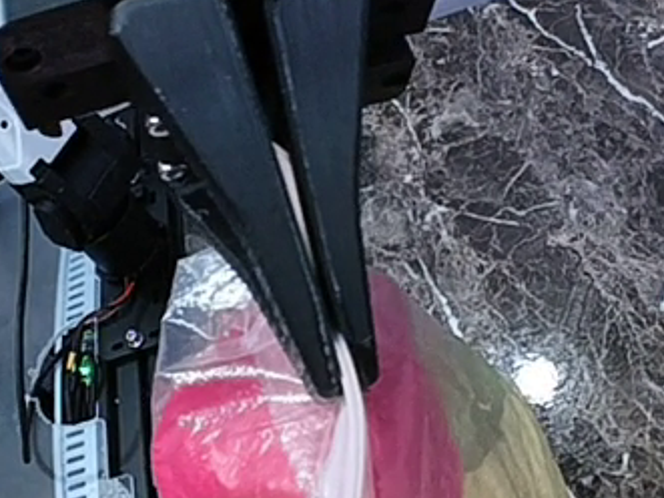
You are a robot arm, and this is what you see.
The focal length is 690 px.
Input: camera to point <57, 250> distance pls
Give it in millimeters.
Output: Point <57, 250> sits about 615 millimeters away.
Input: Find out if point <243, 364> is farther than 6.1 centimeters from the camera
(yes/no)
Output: Yes
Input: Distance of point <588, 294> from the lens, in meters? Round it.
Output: Its depth is about 0.43 meters.
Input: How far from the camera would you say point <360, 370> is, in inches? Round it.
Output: Depth: 5 inches.
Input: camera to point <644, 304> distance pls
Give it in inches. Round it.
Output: 16 inches or so.
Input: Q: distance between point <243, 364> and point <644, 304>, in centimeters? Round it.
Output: I'd say 35 centimeters.
